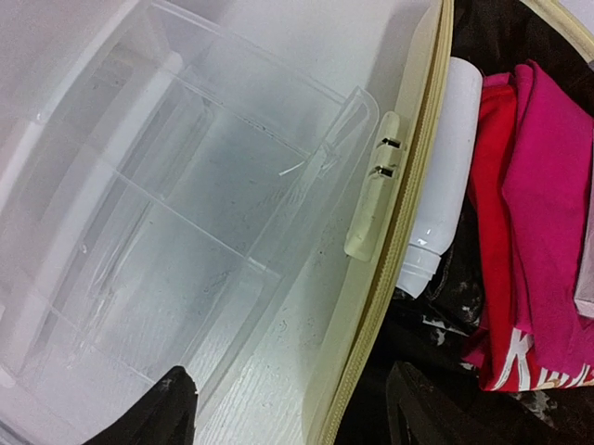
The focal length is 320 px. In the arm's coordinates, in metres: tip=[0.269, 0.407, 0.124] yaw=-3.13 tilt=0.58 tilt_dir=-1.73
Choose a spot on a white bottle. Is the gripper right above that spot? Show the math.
White bottle: at (444, 189)
Going straight down, the gripper lands at: (272, 317)
Gap right in the image ≈ 0.095 m
Gap up in the image ≈ 0.078 m
Image right, in the arm's axes = (cos(yaw), sin(yaw)) = (cos(-3.13), sin(-3.13)) = (-1.000, -0.012)
Image up, in the arm's axes = (-sin(yaw), cos(yaw)) = (0.012, -1.000)
Move = gap right × image right + gap up × image up = 0.095 × (-1.000, -0.012) + 0.078 × (0.012, -1.000) = (-0.094, -0.079) m
Target = tip + move = (0.269, 0.407) + (-0.094, -0.079) = (0.175, 0.328) m
Length of the move = √((-0.094)² + (-0.079)²) = 0.123 m
Lined up (within 0.02 m)? 0.123 ≥ 0.02, so no
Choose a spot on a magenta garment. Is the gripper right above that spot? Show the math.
Magenta garment: at (545, 192)
Going straight down, the gripper lands at: (272, 317)
Gap right in the image ≈ 0.176 m
Gap up in the image ≈ 0.079 m
Image right, in the arm's axes = (cos(yaw), sin(yaw)) = (cos(-3.13), sin(-3.13)) = (-1.000, -0.012)
Image up, in the arm's axes = (-sin(yaw), cos(yaw)) = (0.012, -1.000)
Move = gap right × image right + gap up × image up = 0.176 × (-1.000, -0.012) + 0.079 × (0.012, -1.000) = (-0.175, -0.081) m
Target = tip + move = (0.269, 0.407) + (-0.175, -0.081) = (0.094, 0.326) m
Length of the move = √((-0.175)² + (-0.081)²) = 0.193 m
Lined up (within 0.02 m)? 0.193 ≥ 0.02, so no
